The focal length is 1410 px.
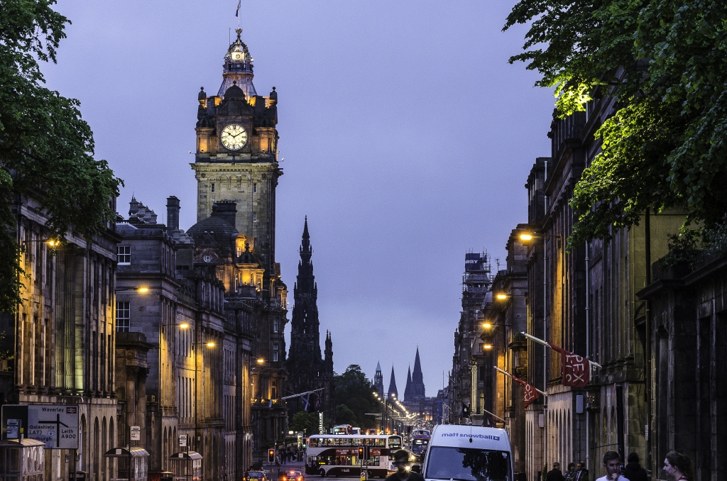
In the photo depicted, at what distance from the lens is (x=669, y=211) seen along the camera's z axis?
42.9 metres

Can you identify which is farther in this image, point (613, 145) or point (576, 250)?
point (576, 250)

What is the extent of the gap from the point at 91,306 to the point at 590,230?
49097mm

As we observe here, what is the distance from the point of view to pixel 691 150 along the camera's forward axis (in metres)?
21.1

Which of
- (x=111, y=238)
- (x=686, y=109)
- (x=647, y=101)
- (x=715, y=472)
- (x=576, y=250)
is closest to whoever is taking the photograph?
(x=686, y=109)

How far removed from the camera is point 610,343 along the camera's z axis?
50.3 metres

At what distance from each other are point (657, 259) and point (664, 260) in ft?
27.0

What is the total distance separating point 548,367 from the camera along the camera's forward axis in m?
76.8

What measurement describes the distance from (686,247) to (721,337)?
12.6 ft

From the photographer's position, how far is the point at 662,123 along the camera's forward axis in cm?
2652

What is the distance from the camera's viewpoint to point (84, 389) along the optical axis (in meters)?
72.4

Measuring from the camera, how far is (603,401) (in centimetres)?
5094

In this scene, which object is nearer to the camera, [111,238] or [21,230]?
[21,230]

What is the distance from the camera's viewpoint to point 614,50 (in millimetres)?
25766

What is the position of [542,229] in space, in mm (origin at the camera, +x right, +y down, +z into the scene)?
(9849, -605, 77375)

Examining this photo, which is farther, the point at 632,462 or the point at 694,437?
the point at 694,437

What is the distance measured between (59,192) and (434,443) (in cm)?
1181

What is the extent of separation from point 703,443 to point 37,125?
1748cm

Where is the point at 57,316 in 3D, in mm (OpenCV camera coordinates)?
(-14955, 3691, 68750)

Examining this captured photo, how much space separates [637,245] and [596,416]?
12.0 m

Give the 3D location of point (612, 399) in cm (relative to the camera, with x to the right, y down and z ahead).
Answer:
(852, 546, 4822)

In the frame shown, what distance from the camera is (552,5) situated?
94.8ft

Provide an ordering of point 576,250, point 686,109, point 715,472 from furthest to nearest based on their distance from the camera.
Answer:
point 576,250 → point 715,472 → point 686,109
